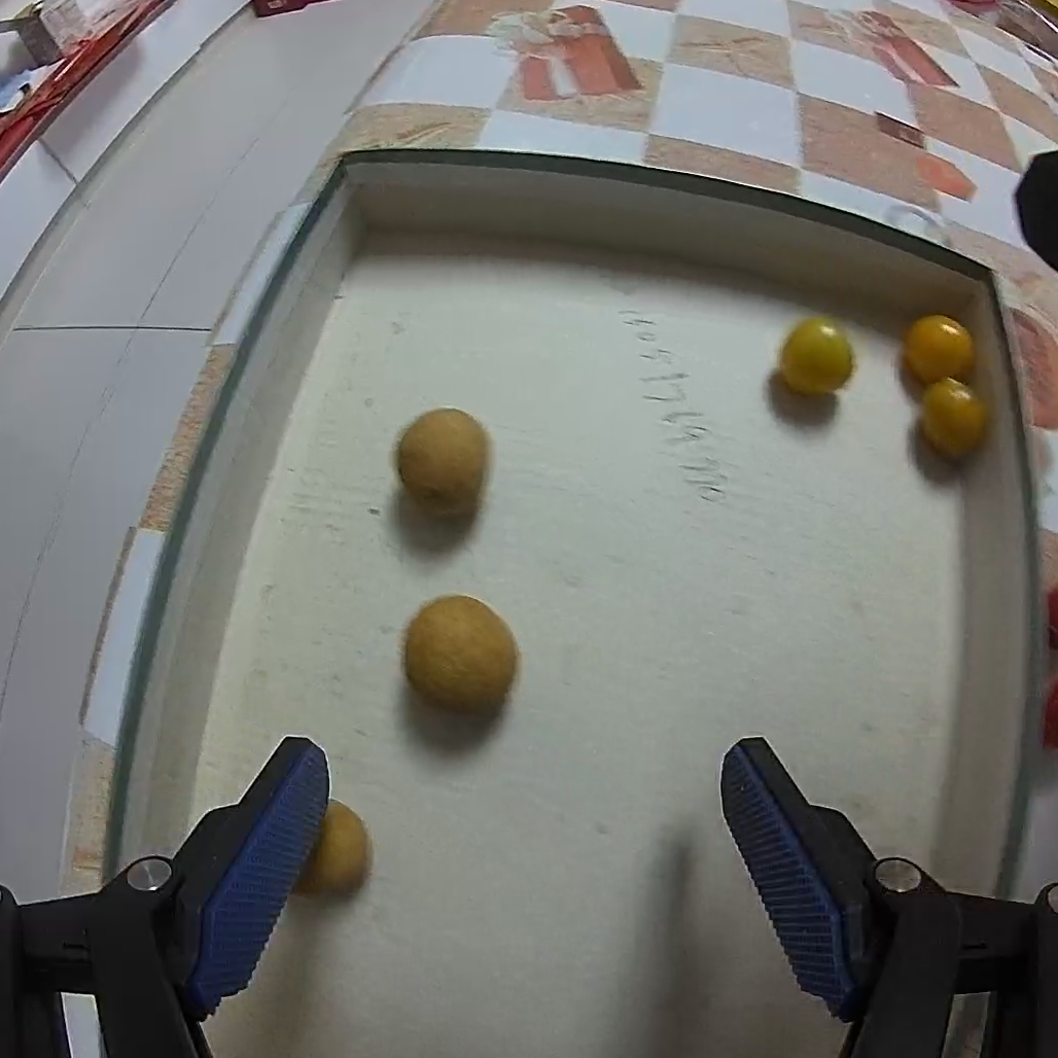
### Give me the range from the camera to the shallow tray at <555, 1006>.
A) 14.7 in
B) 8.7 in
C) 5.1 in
C

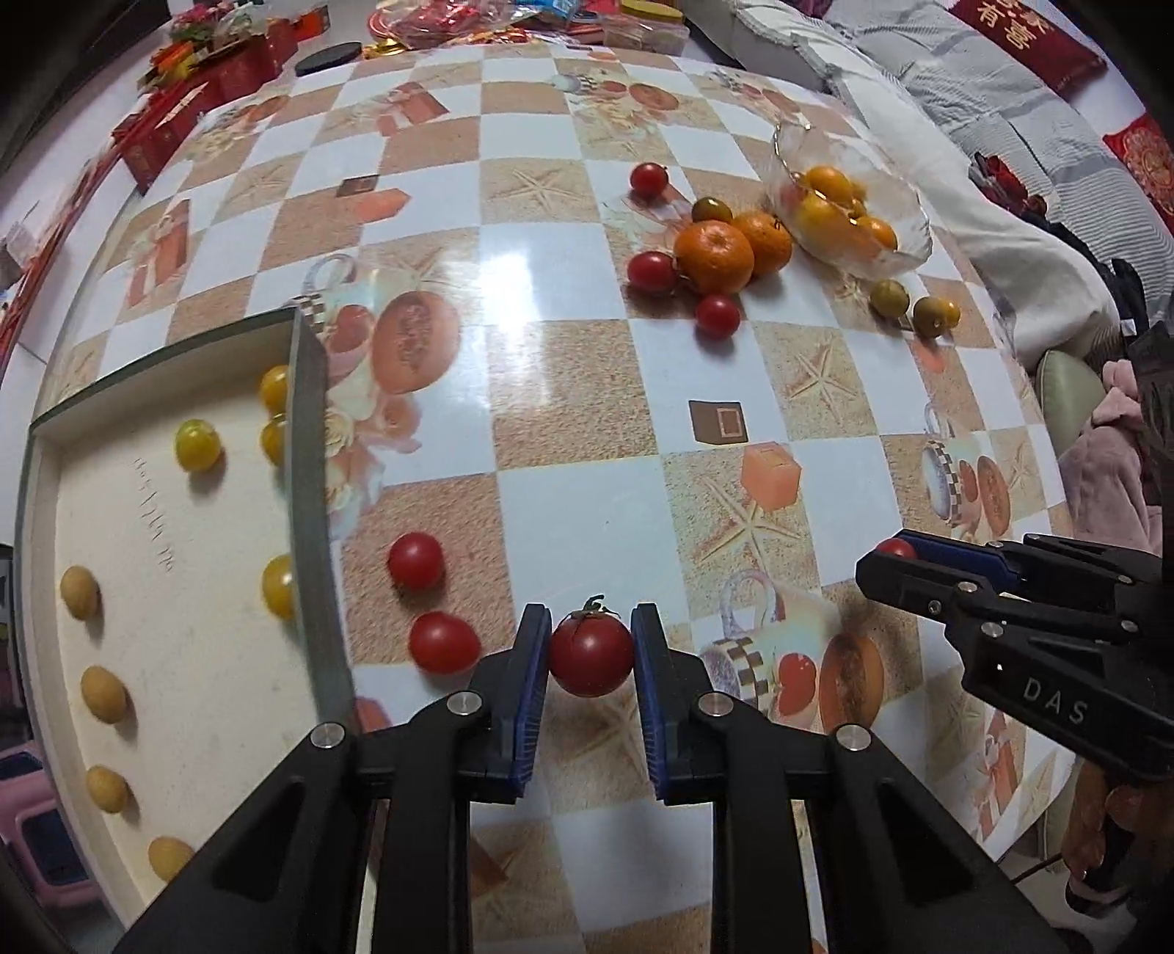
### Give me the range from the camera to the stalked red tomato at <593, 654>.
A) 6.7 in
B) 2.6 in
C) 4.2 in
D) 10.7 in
C

